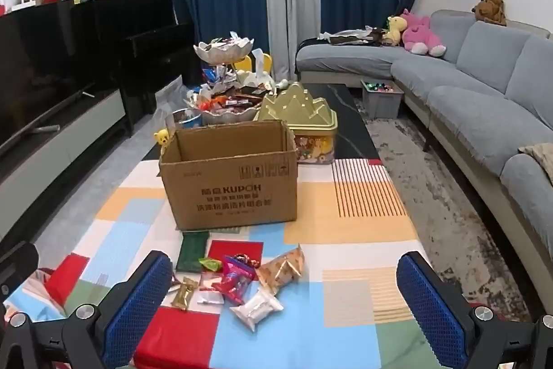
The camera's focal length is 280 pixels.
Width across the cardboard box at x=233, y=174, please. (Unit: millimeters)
225
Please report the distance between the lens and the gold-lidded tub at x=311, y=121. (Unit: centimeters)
64.7
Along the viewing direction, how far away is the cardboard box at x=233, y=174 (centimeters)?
44.6
